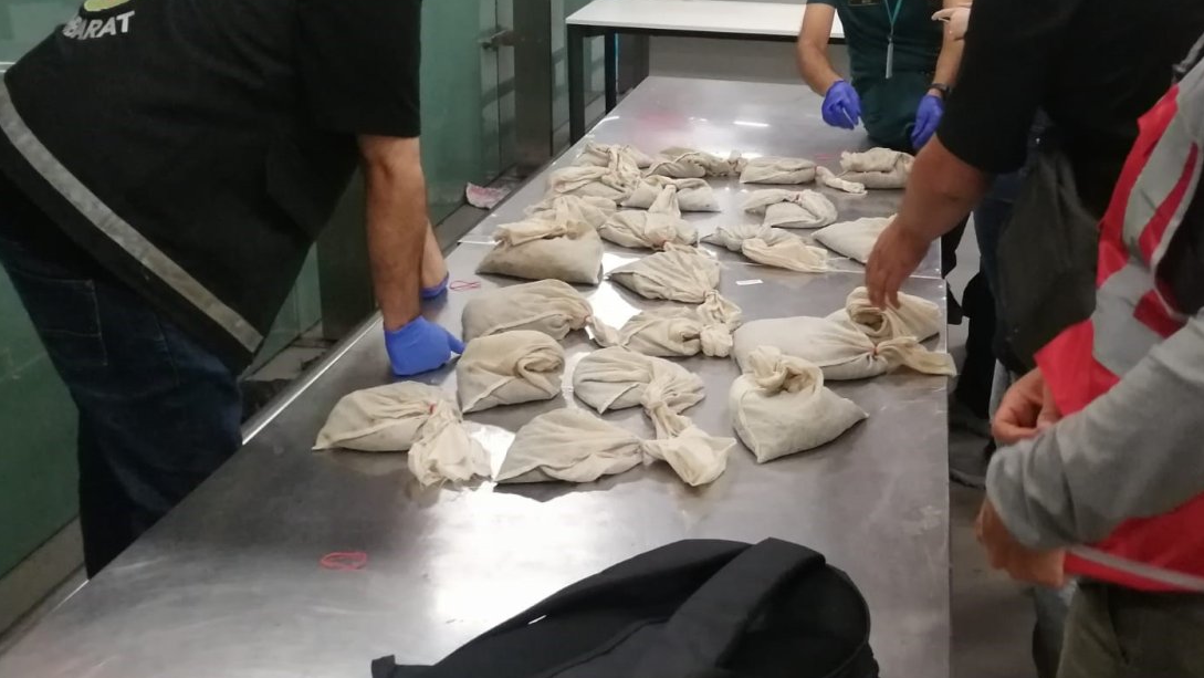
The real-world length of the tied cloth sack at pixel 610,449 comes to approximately 0.30 meters.
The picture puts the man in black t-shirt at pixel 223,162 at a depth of 2.13 meters.
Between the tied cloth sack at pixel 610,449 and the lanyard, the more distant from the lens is the lanyard.
